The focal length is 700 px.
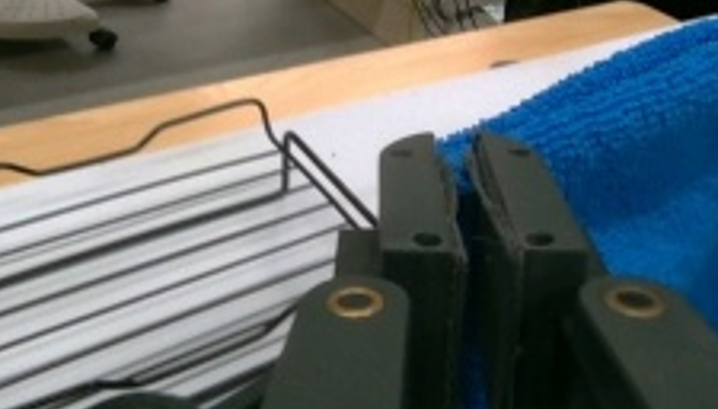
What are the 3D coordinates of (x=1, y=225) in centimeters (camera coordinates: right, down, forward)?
(-18.7, 1.0, 37.0)

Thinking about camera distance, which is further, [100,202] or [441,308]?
[100,202]

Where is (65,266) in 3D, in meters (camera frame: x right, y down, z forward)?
(-0.145, 0.030, 0.350)

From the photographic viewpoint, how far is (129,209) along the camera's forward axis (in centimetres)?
38.7

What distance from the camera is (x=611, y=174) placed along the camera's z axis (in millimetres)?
114

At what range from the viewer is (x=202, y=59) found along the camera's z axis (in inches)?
70.73

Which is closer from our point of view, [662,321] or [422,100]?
[662,321]

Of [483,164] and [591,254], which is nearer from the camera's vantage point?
[591,254]

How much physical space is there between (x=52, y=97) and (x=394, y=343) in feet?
5.594

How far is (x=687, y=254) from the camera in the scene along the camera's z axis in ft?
0.451

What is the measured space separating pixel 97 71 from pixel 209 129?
135.0cm

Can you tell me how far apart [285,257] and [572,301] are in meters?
0.298

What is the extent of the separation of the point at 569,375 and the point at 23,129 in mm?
480

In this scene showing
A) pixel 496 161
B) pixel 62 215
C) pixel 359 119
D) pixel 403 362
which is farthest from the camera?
pixel 359 119

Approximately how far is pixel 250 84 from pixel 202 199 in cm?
16.7

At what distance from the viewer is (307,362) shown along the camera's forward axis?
0.063 m

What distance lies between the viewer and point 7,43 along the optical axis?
1.772 m

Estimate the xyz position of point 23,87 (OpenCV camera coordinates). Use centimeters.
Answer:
(-77.8, -27.2, 161.9)

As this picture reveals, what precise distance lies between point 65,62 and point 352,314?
184.1 cm

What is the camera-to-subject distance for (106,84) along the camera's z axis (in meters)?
1.656

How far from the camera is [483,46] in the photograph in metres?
0.621

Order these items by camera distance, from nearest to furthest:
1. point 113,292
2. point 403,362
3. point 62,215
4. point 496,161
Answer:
point 403,362, point 496,161, point 113,292, point 62,215

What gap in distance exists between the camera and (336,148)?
0.450 meters
